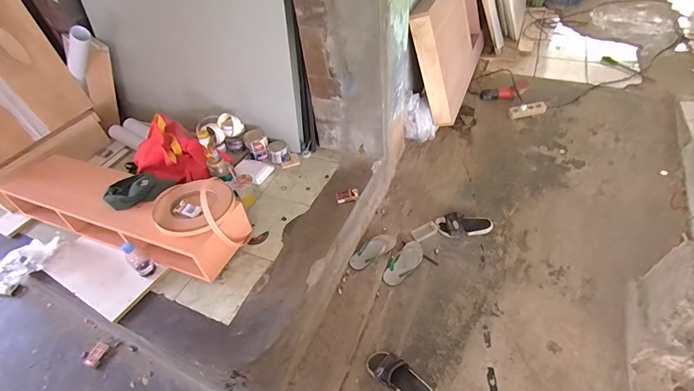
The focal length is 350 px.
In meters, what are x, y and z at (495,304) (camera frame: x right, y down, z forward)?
(0.627, 0.460, 1.458)

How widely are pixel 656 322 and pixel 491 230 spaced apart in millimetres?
653

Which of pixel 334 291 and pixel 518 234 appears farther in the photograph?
pixel 518 234

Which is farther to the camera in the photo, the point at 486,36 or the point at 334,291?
the point at 486,36

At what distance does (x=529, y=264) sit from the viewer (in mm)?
1539

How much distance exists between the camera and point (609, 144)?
1.898 m

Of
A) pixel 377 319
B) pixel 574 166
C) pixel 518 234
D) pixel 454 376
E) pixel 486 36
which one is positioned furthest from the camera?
pixel 486 36

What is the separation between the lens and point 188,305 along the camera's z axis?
1.189 m

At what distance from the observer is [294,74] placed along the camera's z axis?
160.3cm

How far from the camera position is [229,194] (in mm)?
1290

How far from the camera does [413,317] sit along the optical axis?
145.0 cm

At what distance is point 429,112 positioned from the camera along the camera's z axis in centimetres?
191.1

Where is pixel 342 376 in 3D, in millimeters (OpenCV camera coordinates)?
(-15, 682, 1302)

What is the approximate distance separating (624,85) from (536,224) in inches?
49.27

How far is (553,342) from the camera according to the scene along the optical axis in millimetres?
1325

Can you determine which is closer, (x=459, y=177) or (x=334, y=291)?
(x=334, y=291)

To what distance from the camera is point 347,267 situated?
61.81 inches

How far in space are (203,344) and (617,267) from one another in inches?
66.39

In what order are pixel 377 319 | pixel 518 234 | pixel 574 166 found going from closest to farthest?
1. pixel 377 319
2. pixel 518 234
3. pixel 574 166

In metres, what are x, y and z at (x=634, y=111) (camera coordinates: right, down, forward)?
(1.657, -0.484, 1.989)

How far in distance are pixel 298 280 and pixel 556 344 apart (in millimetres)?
1016

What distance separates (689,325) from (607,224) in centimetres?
55.9

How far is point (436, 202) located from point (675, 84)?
1.661m
